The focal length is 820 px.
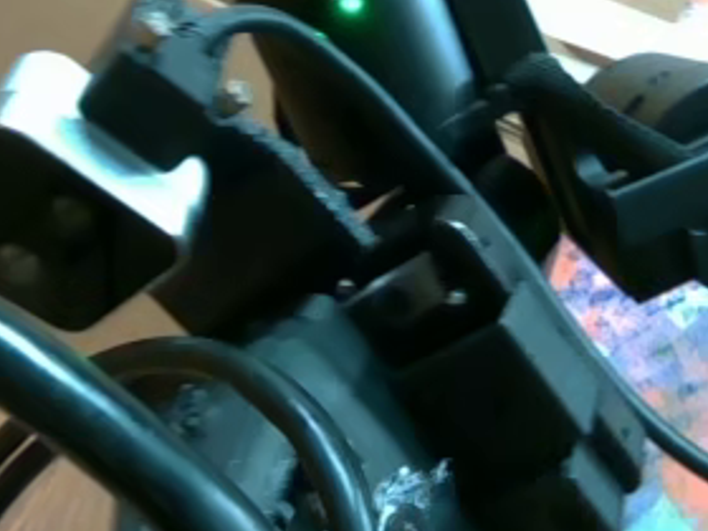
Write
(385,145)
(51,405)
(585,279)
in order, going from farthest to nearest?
(585,279), (385,145), (51,405)

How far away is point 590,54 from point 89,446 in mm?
787

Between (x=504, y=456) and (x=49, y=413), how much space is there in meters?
0.106

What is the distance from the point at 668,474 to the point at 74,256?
3.037ft

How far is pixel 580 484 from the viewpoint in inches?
5.75

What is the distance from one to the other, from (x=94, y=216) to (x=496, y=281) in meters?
0.071

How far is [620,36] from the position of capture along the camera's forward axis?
0.773 metres

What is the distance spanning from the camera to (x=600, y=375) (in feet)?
0.519

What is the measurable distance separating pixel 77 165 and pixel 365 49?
97 millimetres

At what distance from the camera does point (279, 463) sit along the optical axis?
0.422 feet

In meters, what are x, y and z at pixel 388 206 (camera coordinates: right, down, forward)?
(0.009, -0.015, 0.207)

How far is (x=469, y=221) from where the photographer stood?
0.150 meters

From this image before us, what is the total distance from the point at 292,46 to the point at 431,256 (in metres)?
0.071

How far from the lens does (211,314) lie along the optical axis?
6.84 inches

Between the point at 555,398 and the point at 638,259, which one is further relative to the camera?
the point at 638,259

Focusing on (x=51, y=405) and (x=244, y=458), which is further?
(x=244, y=458)

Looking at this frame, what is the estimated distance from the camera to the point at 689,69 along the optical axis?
0.227 meters

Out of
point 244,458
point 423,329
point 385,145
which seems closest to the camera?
point 244,458

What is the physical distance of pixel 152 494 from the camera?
0.205 feet

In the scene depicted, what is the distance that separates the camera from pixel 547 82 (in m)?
0.218

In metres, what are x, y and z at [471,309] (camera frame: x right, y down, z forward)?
(0.022, 0.008, 0.151)

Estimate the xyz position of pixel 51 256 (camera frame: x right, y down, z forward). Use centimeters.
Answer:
(-5.3, -0.2, 14.4)

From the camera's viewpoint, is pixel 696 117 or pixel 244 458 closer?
pixel 244 458
